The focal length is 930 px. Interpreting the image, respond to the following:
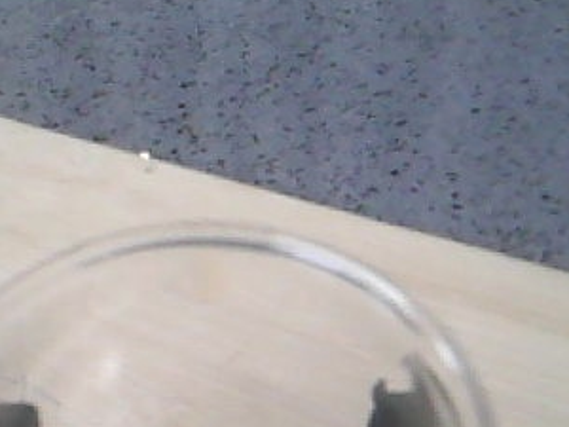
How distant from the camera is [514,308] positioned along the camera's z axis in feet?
0.564

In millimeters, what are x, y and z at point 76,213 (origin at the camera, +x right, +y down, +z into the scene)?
(-44, 0, 193)

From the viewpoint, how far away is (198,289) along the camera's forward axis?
15.0cm

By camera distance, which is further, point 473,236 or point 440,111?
point 440,111

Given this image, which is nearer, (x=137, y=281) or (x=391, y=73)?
(x=137, y=281)

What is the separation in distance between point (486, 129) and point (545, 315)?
0.089 metres

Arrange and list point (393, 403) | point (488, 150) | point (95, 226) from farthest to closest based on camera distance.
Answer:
point (488, 150) → point (95, 226) → point (393, 403)

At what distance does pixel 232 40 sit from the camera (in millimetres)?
285

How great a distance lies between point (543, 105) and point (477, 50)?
3.2cm

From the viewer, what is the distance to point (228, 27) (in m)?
0.291

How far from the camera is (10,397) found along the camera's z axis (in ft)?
0.368

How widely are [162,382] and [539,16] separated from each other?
204 millimetres

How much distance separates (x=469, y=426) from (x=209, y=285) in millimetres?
46

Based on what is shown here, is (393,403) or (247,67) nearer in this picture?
(393,403)

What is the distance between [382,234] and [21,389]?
9.0 cm

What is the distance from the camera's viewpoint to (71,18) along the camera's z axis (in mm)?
297

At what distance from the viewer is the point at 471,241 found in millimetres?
216

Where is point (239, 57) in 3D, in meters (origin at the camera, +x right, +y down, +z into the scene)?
(-0.013, -0.047, 0.277)

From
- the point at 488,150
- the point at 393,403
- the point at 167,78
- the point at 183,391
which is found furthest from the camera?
the point at 167,78

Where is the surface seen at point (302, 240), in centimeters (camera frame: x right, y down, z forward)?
(0.4, 0.5, 18.7)

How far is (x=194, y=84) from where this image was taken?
0.873ft

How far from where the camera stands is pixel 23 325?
0.138 m

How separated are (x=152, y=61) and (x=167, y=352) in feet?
0.500
